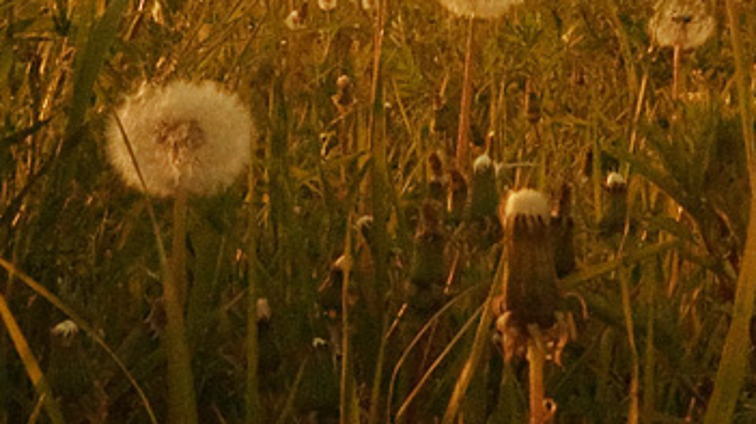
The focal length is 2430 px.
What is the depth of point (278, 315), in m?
0.736
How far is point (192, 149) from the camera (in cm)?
70.4
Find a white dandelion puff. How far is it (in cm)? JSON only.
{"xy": [182, 138], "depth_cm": 70.5}
